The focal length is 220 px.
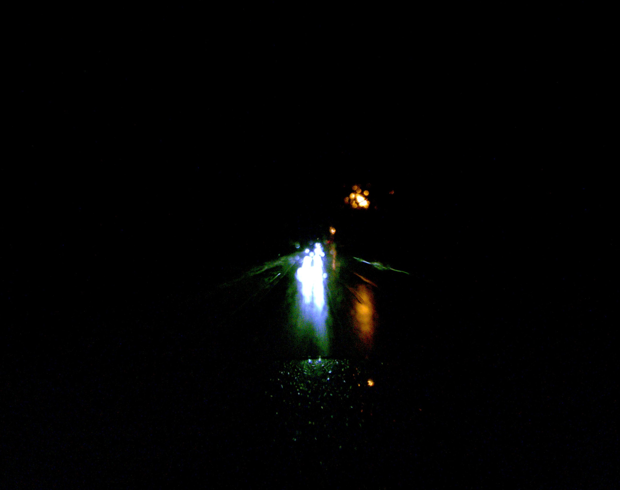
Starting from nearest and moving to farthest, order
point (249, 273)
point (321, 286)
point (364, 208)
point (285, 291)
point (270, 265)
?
1. point (285, 291)
2. point (321, 286)
3. point (249, 273)
4. point (270, 265)
5. point (364, 208)

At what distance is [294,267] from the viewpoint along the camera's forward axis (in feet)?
56.6

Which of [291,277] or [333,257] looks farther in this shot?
[333,257]

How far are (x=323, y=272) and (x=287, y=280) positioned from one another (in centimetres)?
307

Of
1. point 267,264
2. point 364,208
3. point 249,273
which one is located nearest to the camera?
point 249,273

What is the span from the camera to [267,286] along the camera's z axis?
8.97 metres

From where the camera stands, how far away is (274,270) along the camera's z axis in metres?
15.8

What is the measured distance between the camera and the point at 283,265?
18436mm

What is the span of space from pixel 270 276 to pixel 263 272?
230cm

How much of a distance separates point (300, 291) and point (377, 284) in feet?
11.0

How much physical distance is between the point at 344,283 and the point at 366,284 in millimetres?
955

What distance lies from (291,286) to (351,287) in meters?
2.52

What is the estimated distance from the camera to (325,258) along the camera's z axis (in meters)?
25.6

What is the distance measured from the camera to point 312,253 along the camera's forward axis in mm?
33244

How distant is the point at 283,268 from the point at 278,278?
5.32 meters

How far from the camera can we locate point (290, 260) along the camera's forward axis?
78.7ft

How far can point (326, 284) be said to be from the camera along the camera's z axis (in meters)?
9.31

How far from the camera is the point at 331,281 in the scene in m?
10.2

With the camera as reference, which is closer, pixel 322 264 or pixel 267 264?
pixel 322 264

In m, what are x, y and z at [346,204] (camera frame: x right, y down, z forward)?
(6.58, -7.82, 40.13)

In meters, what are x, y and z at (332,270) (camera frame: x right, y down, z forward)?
(1.40, 1.52, 14.06)

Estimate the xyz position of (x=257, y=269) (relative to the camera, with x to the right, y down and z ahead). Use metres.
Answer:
(-3.91, 1.59, 15.70)

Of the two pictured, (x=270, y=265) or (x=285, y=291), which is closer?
(x=285, y=291)
